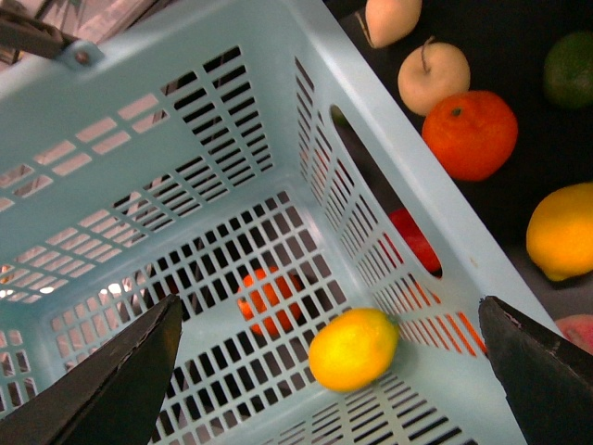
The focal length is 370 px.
the lemon seen at column 354, row 348 grasp width:
7.7 cm
farther from viewpoint the basket seen at column 417, row 158 vs the lemon seen at column 354, row 348:
The lemon
distance the basket seen at column 417, row 158 to the lemon seen at column 354, row 348:
17.4 cm
